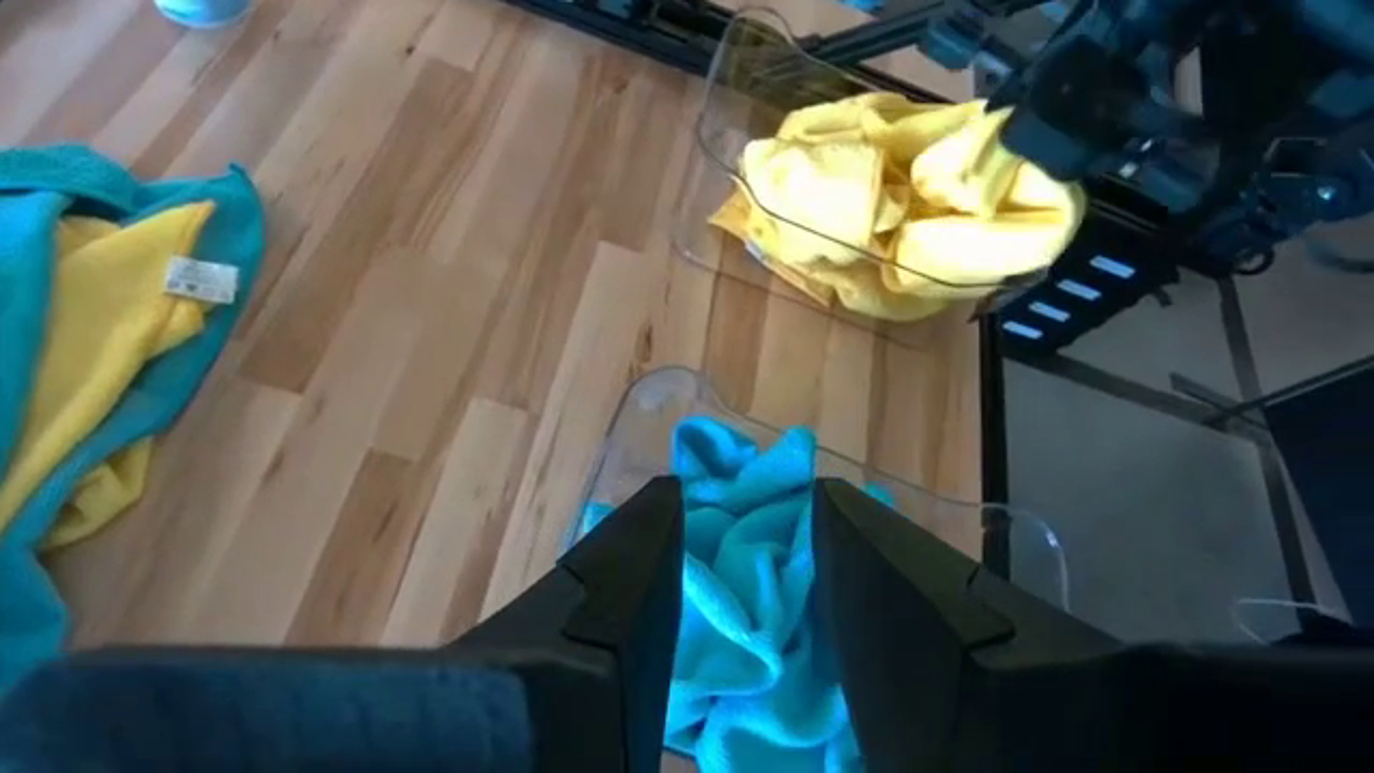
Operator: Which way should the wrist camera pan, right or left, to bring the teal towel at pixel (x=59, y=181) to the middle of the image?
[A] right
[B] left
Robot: [B]
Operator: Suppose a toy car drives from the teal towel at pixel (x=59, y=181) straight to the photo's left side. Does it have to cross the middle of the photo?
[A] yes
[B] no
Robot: [B]
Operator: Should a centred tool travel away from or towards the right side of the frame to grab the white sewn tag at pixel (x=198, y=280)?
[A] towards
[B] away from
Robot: [B]
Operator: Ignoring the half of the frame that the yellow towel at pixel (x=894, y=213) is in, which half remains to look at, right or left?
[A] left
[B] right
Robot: [A]
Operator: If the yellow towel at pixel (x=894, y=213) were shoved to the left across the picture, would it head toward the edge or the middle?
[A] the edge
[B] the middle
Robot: [B]
